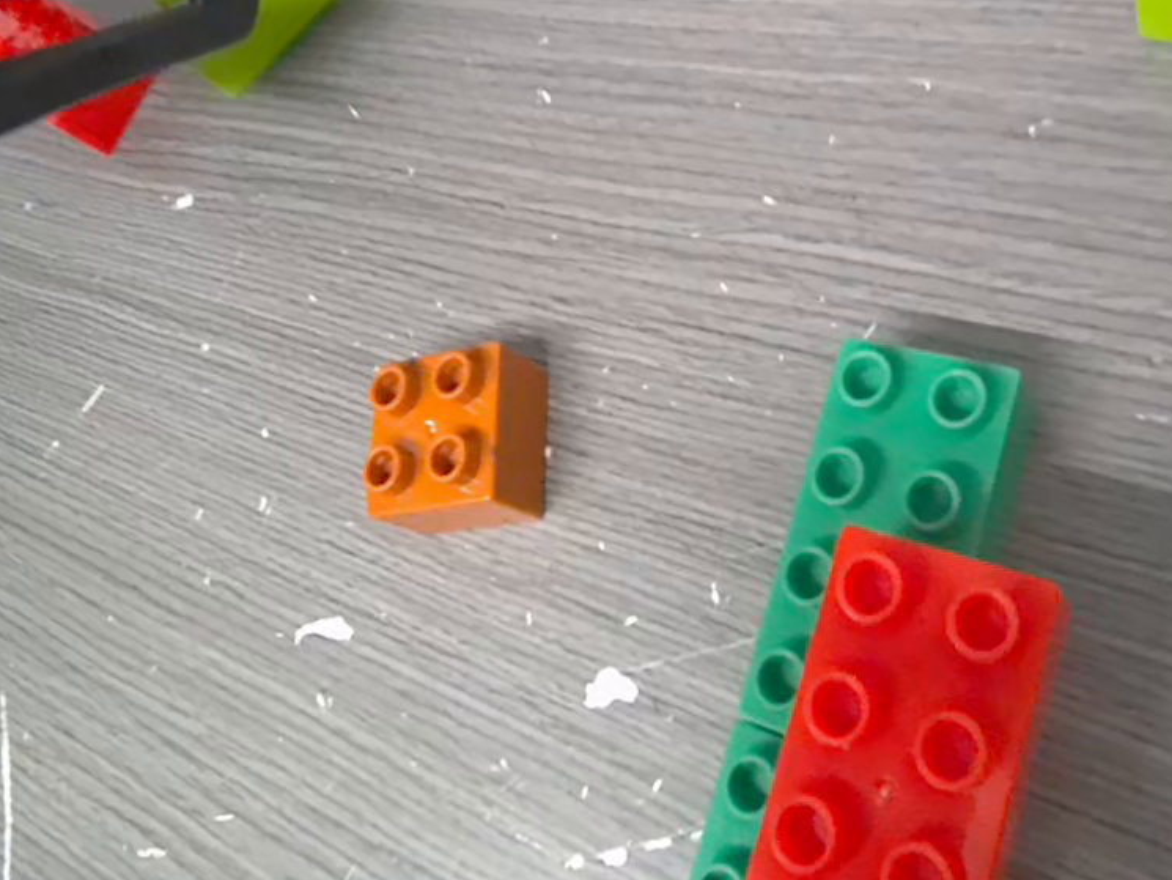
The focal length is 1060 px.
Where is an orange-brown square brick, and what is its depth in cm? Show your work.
Pixel: (457, 411)
Edge pixels: (372, 438), (545, 438)
Size in pixels = 545 − 372 = 173 px
Real size ≈ 3.7 cm
Distance = focal length × real size / size in pixels = 1060 × 3.7 / 173 = 22.7 cm
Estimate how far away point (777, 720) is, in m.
0.172
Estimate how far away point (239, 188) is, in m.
0.299
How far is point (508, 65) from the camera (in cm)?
26.6
